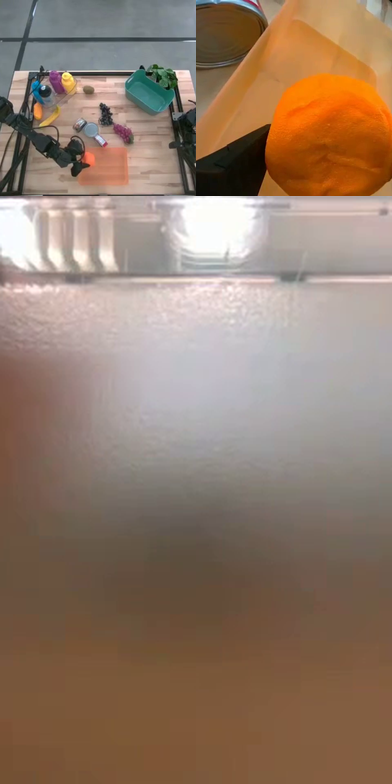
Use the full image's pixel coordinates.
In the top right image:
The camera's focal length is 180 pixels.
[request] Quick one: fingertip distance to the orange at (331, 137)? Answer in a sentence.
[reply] The separation between the fingertips and the orange at (331, 137) measures 0.033 meters.
